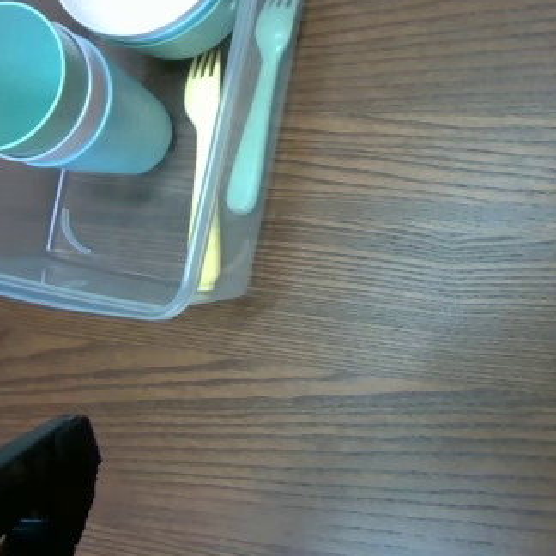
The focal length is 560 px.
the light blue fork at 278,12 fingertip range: 28.2 centimeters.
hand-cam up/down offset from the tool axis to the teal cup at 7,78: 2.8 centimeters up.
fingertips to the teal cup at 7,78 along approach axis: 24.4 centimeters.
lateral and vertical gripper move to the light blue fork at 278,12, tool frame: 4.4 centimeters left; 6.0 centimeters up.
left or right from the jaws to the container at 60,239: Left.
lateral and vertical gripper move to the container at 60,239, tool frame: 21.1 centimeters left; 9.0 centimeters down.
